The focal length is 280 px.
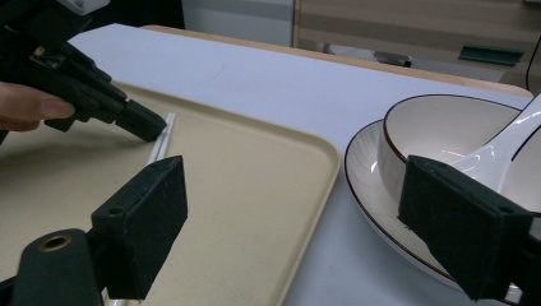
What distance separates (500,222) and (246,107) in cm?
29.0

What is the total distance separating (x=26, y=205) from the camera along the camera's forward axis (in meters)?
0.208

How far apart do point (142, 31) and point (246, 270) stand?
58.6cm

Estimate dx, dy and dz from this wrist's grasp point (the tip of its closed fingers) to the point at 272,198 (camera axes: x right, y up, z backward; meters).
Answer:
(-0.007, -0.029, -0.105)

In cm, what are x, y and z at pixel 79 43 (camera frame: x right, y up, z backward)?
(-35.5, 20.3, -51.3)

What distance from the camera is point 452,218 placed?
7.5 cm

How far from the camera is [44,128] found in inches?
11.42

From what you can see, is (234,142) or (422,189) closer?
(422,189)

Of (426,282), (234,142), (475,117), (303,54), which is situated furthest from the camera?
(303,54)

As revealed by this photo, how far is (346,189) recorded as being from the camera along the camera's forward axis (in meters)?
0.230

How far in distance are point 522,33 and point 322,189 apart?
131.8cm

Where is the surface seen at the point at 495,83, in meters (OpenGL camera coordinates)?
(0.361, 0.111, -0.439)

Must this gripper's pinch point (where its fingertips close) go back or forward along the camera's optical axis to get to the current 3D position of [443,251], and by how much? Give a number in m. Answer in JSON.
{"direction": "back", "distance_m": 0.034}

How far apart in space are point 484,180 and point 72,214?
0.289 meters

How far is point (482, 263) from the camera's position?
6.6 cm

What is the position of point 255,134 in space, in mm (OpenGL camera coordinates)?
(-14, 19, -284)

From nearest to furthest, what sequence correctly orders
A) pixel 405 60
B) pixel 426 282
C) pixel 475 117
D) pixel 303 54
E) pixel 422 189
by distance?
pixel 422 189 → pixel 426 282 → pixel 475 117 → pixel 303 54 → pixel 405 60

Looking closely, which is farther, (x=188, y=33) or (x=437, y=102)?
(x=188, y=33)

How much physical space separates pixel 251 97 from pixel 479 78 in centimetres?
128.4

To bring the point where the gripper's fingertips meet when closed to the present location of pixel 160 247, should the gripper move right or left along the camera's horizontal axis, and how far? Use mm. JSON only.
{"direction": "left", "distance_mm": 39}

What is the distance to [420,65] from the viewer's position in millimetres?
1292

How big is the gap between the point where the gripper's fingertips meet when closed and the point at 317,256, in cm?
9.7

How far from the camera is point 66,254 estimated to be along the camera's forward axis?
2.18 inches

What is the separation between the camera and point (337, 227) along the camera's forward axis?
201 millimetres

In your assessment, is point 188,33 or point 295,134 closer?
point 295,134

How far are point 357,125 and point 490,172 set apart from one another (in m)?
0.138

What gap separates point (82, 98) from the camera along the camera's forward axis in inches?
8.32
